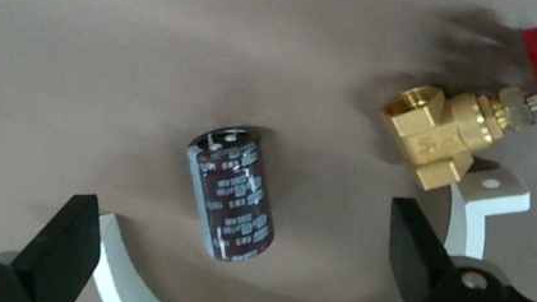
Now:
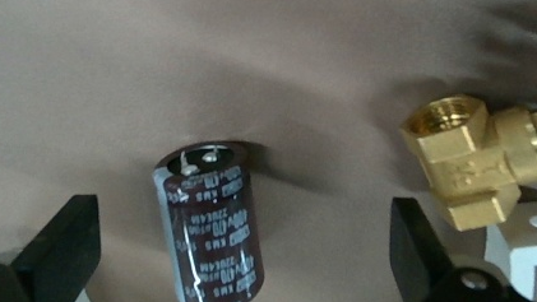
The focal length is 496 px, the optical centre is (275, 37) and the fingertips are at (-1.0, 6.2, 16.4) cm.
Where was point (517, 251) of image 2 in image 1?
[470, 204]
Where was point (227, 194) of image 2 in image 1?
[246, 163]
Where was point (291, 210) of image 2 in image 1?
[296, 177]
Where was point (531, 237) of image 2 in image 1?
[482, 194]
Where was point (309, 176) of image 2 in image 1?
[308, 151]
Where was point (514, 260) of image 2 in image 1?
[469, 211]
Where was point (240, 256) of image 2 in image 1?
[256, 213]
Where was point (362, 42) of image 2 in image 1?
[348, 46]
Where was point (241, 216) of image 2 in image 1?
[257, 182]
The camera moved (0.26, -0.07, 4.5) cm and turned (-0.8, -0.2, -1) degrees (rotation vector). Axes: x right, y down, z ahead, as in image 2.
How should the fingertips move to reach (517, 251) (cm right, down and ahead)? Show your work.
In image 1: (470, 204)
Lens distortion: small
Corrected for the turn = (470, 204) rotated by (0.8, 0.2, 1) degrees = (468, 200)
Parallax in y = 200 - 251 = -51 px
Pixels from centre = 200 - 37 = 163 px
Depth = (focal length × move down - pixels from centre × move ahead) / parallax = (496 × (-0.07) - 163 × 4.5) / (-51) = (-34.72 - 733.5) / (-51) = -768.22 / (-51) = 15.1 cm
Right of the camera = (x - centre x) × depth / focal length = (517 - 275) × 15.1 / 496 = 7.4 cm
Down from the camera = (y - centre y) × depth / focal length = (251 - 37) × 15.1 / 496 = 6.5 cm
Offset = (right, down, depth) - fingertips = (7.4, 6.5, 15.1) - (-1.0, 6.2, 16.4) = (8.4, 0.3, -1.3) cm
If I closed now, would that point be between the fingertips? no
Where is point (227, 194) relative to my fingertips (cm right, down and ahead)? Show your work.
In image 1: (246, 163)
Lens distortion: small
Corrected for the turn = (246, 163) rotated by (0.8, 0.2, 1) degrees = (246, 155)
Parallax in y = 155 - 194 = -39 px
Pixels from centre = 155 - 37 = 118 px
Depth = (focal length × move down - pixels from centre × move ahead) / parallax = (496 × (-0.07) - 118 × 4.5) / (-39) = (-34.72 - 531) / (-39) = -565.72 / (-39) = 14.5 cm
Right of the camera = (x - centre x) × depth / focal length = (227 - 275) × 14.5 / 496 = -1.4 cm
Down from the camera = (y - centre y) × depth / focal length = (194 - 37) × 14.5 / 496 = 4.6 cm
Offset = (right, down, depth) - fingertips = (-1.4, 4.6, 14.5) - (-1.0, 6.2, 16.4) = (-0.4, -1.6, -1.9) cm
If I closed now, would that point be between the fingertips? maybe
